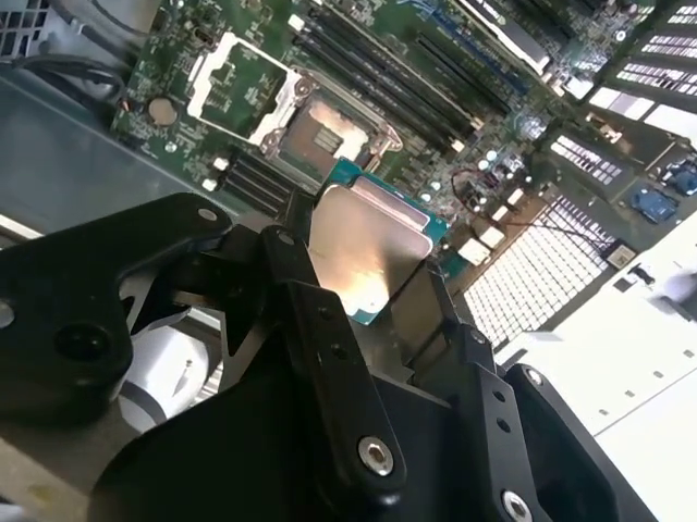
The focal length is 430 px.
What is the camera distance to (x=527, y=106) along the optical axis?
1.074 ft

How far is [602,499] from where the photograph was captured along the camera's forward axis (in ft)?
0.269

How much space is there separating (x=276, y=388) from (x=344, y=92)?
11.22 inches

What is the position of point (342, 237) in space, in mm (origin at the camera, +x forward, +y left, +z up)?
(143, 2, 7)

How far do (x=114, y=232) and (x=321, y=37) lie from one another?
261 mm

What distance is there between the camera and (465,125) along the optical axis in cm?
32.3

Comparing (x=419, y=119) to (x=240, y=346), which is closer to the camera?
(x=240, y=346)

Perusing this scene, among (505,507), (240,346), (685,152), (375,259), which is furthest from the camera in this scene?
(685,152)

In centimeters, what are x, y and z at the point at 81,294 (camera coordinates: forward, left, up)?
(6.8, 4.3, -0.5)

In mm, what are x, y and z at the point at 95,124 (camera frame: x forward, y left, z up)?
(331, 196, 105)

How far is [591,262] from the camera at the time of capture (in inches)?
10.12

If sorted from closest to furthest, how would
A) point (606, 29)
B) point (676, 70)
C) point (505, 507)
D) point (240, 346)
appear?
point (505, 507) → point (240, 346) → point (676, 70) → point (606, 29)

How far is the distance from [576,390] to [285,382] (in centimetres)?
55.1

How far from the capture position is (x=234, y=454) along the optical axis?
0.204ft

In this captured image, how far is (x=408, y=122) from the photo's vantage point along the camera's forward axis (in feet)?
1.080

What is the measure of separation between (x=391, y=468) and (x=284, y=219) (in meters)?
0.083

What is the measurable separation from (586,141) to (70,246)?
31.8 centimetres

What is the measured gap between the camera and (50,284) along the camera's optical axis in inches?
2.65

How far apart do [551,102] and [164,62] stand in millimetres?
289

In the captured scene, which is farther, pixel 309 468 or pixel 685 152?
pixel 685 152

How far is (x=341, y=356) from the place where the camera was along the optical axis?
7.9 centimetres

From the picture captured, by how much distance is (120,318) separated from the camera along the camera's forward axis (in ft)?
0.223

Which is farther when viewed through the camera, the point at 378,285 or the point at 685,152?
the point at 685,152
